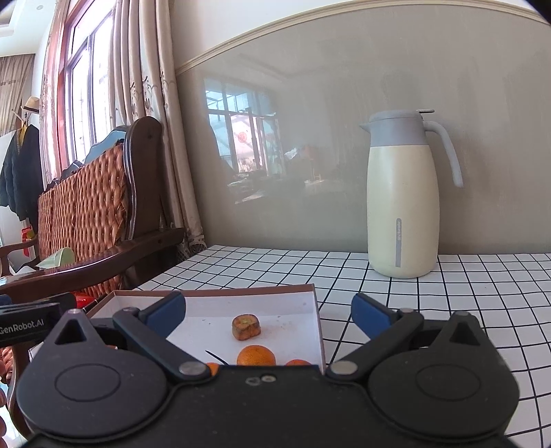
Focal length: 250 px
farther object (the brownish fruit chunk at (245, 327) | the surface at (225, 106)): The surface at (225, 106).
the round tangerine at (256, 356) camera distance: 0.223 m.
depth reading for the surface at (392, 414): 0.038 m.
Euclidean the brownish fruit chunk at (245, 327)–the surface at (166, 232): 0.436 m.
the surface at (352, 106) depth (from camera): 0.457 m.
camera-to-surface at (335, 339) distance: 0.278 m.
